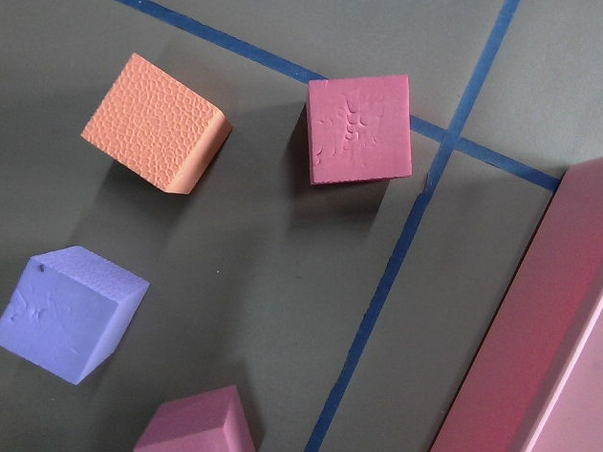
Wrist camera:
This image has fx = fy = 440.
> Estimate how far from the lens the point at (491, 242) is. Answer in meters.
0.329
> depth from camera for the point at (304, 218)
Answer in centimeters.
32.6
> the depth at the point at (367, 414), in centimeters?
33.7
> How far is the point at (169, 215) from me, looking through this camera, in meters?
0.325
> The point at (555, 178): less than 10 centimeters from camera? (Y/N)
N
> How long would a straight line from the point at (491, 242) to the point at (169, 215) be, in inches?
9.4
